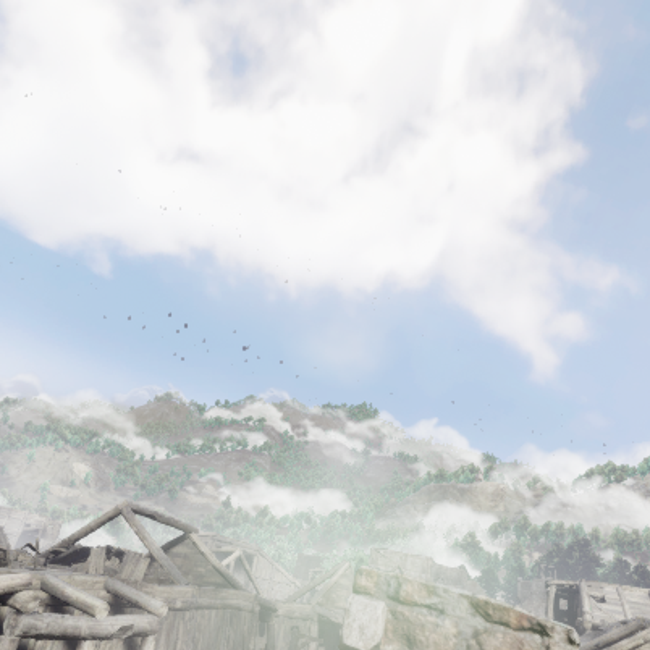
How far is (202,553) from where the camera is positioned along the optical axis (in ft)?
82.2

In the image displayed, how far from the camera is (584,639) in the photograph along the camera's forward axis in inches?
1023

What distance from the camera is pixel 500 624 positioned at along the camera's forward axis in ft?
8.63

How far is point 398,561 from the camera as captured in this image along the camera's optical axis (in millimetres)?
46682

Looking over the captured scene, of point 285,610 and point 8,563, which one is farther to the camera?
point 285,610

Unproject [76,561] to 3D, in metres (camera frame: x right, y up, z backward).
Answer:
(-11.87, -11.59, -23.84)

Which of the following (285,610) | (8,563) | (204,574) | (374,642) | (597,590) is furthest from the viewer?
(597,590)

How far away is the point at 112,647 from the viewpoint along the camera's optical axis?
50.7 ft

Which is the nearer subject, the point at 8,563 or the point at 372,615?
the point at 372,615

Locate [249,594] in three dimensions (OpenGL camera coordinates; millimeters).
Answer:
(-3478, -12729, -22585)

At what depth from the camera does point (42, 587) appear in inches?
539

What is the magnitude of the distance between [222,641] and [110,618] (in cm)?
914

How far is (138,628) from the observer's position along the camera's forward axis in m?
13.7

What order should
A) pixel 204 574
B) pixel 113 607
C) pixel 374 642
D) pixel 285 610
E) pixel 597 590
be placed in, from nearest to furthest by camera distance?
1. pixel 374 642
2. pixel 113 607
3. pixel 204 574
4. pixel 285 610
5. pixel 597 590

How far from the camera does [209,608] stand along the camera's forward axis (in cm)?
1989

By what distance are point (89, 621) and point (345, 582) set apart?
23428mm

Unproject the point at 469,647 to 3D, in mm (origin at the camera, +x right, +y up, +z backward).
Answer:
(814, -1824, -2619)

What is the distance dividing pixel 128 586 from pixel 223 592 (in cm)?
678

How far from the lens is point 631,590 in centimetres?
3427

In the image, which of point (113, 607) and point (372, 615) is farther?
point (113, 607)

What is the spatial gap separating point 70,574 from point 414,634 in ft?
52.6

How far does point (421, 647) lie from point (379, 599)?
357 millimetres

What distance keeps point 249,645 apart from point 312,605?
7355mm
